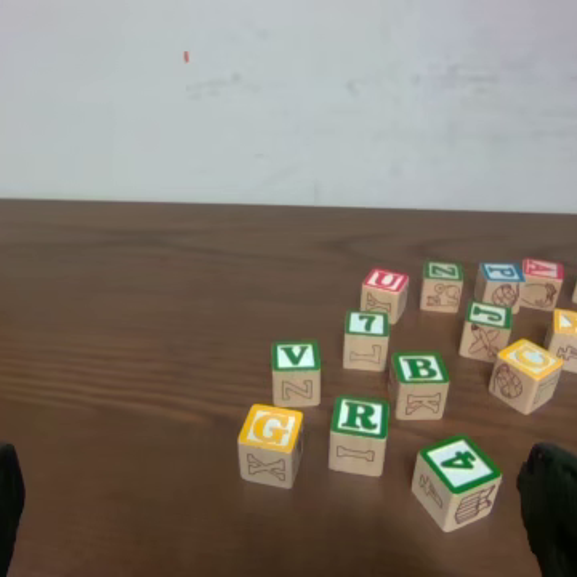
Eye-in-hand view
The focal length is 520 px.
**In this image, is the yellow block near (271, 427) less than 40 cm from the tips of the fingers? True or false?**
True.

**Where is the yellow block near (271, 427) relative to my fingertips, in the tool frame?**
Right 0.3 cm, down 12.0 cm, forward 15.1 cm.

